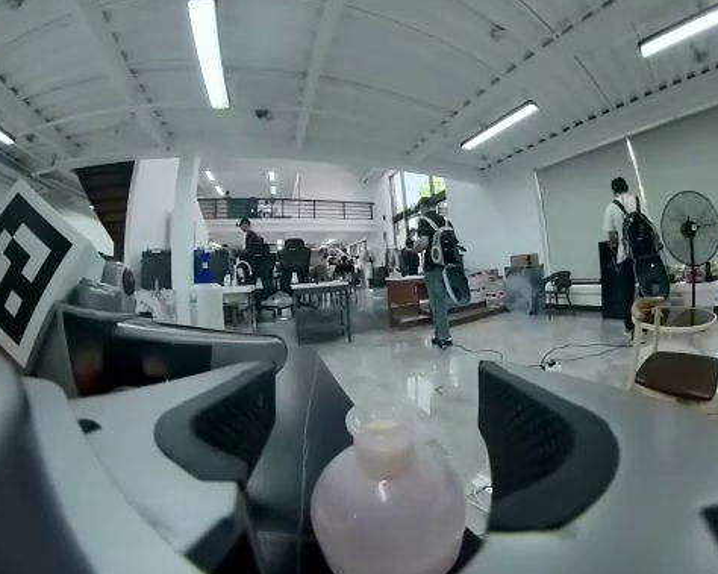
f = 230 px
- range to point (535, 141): 3.32 meters.
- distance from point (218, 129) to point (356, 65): 2.40 meters.
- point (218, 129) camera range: 2.81 meters.
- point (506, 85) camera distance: 1.92 meters.
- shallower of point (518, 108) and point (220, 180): Point (518, 108).
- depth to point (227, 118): 2.61 meters.
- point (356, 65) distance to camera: 1.89 meters.
